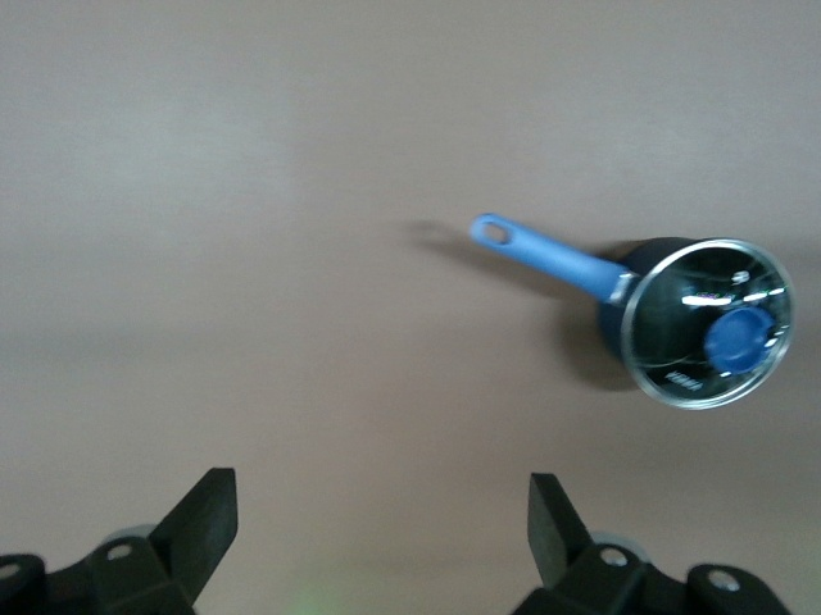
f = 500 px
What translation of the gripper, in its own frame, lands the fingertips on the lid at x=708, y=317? right: 11.6in, then up: 1.2in, then forward: 12.5in
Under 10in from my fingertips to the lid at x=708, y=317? no
